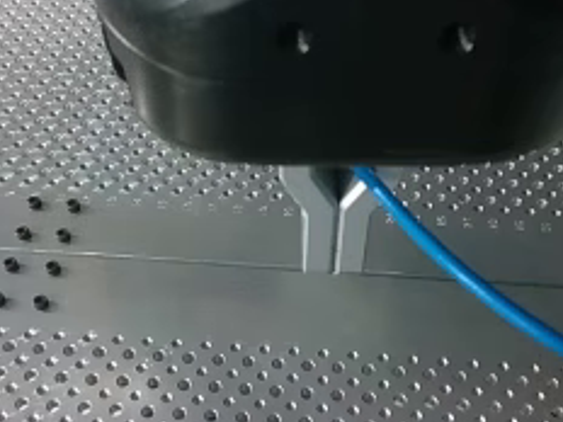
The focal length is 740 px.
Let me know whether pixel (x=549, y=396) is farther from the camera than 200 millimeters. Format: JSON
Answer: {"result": true}
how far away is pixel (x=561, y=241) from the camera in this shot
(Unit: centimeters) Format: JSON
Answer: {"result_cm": 56}
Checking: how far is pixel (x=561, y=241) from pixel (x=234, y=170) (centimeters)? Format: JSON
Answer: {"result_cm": 26}
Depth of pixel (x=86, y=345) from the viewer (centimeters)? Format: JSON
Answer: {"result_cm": 49}
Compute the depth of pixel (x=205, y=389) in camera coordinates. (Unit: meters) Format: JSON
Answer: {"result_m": 0.47}
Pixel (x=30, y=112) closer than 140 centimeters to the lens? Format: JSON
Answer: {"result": true}
